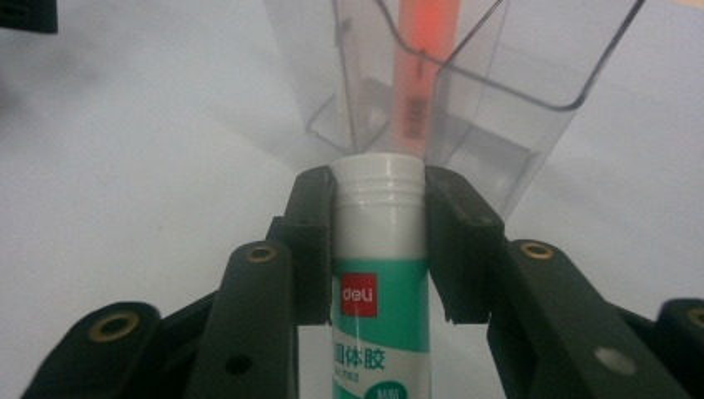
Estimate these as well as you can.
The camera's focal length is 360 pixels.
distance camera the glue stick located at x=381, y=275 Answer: 89 mm
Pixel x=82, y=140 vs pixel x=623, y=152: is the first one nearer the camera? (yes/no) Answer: No
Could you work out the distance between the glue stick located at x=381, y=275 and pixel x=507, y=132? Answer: 69 mm
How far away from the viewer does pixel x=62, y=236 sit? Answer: 197 mm
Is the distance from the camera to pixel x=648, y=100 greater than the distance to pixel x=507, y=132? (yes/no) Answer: Yes
